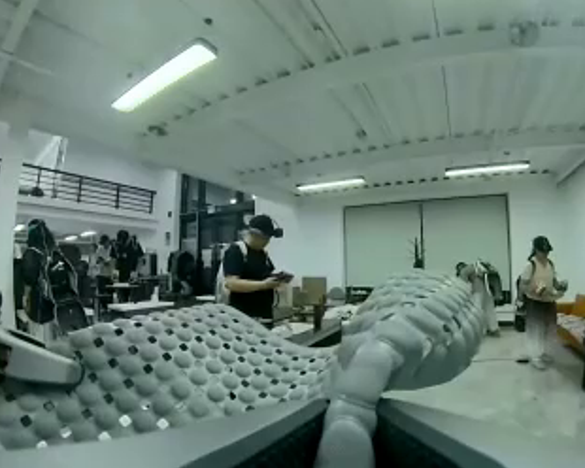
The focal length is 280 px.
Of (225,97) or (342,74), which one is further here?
(225,97)

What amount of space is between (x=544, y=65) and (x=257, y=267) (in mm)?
2763

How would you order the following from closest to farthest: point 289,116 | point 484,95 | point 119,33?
point 119,33, point 484,95, point 289,116

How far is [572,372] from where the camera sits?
1.712 metres

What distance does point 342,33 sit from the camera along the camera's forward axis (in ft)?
5.776

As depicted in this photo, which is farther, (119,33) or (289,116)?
(289,116)

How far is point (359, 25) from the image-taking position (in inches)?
65.88

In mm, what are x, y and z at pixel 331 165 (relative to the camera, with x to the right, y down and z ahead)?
(546, -1012, 4112)

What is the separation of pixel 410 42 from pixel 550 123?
6.945 ft

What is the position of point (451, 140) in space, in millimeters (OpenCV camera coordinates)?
(1936, -1213, 3139)

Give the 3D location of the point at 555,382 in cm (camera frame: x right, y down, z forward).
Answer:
(228.8, 129.8, 165.5)

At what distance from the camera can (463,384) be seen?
82.21 inches

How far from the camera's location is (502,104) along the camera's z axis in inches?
88.39

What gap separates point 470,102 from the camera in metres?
2.351

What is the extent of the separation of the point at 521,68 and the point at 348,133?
199.6cm

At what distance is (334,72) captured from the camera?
203.7 cm

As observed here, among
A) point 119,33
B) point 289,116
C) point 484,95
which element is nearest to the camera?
point 119,33

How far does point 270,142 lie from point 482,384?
11.944ft

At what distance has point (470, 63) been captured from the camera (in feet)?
5.946

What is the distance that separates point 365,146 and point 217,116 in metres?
1.943

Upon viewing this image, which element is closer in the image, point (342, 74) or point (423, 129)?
point (342, 74)

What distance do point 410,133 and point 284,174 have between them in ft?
6.775

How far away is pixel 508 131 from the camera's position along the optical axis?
106.53 inches
